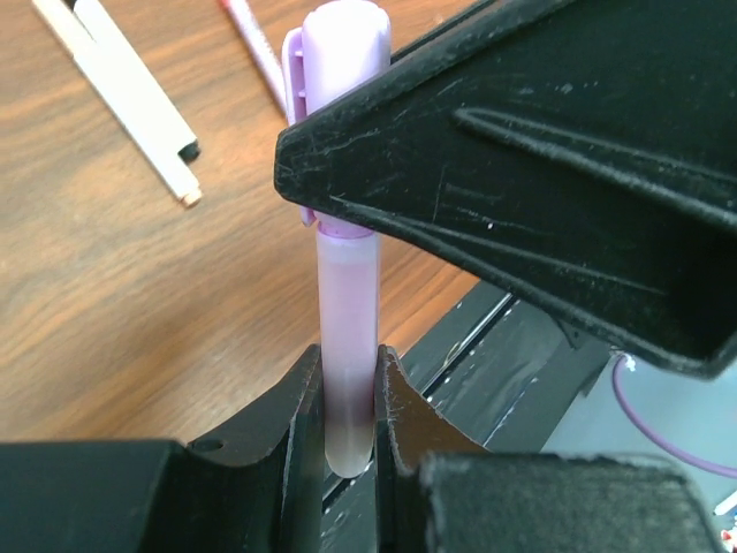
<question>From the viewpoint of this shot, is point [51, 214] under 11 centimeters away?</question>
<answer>No.</answer>
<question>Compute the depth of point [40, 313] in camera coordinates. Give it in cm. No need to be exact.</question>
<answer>21 centimeters.</answer>
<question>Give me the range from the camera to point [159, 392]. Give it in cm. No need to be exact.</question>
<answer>23 centimeters.</answer>
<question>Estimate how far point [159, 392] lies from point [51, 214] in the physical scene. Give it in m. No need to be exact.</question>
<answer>0.10 meters.</answer>
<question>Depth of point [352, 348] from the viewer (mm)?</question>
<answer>110 millimeters.</answer>
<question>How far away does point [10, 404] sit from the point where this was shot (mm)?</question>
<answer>199 millimeters.</answer>
